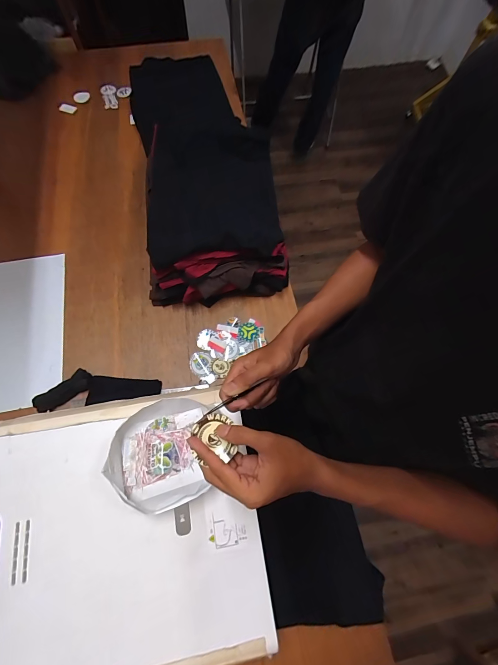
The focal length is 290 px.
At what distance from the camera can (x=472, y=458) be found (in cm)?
26.3

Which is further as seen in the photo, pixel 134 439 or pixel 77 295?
pixel 77 295

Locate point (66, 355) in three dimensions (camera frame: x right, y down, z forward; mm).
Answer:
(-449, 55, 713)

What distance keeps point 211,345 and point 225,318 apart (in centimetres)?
8.1

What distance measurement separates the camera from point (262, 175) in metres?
0.88

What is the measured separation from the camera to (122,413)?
523 millimetres

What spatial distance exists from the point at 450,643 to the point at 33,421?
67.96 inches

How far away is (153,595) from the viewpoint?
0.44m

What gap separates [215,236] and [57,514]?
0.76 m

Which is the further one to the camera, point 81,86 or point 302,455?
point 81,86

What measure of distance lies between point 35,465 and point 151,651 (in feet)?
1.07

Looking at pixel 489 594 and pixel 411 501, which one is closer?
pixel 411 501

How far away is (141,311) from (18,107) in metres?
0.88

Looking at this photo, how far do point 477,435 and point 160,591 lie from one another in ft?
1.59

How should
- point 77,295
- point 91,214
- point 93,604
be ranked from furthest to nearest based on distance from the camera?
point 91,214, point 77,295, point 93,604

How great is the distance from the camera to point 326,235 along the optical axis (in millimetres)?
1855

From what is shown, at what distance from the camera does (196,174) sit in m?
0.83

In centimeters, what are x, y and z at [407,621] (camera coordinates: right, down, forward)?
(63.7, 115.7, 116.4)

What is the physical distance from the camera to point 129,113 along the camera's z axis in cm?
101.6

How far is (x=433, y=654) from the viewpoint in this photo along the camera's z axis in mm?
1141

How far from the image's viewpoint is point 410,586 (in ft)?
4.01

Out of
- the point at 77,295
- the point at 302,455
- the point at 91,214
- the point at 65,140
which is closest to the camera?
the point at 302,455

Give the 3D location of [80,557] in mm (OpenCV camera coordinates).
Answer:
(-262, 350, 451)
